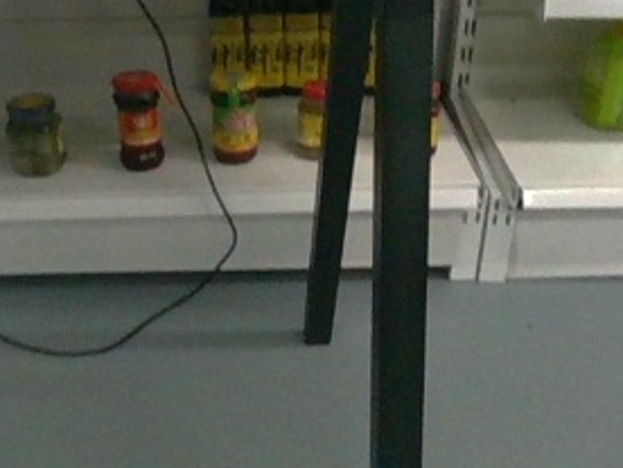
- real distance point [91, 143] to point [490, 283] (metres): 0.7
- viewer distance to point [260, 57] (metres): 1.5
- closer one (point [57, 331], point [466, 64]): point [57, 331]
